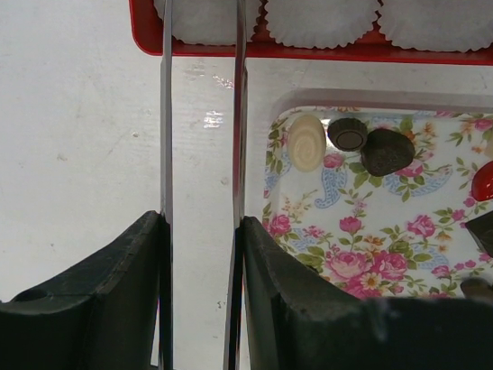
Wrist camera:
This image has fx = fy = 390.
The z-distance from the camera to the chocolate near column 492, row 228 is 257mm.
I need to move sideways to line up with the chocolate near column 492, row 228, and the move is 189mm to the right.
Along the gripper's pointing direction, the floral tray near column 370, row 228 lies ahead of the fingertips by 75mm.
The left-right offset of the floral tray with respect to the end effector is 120mm to the right.
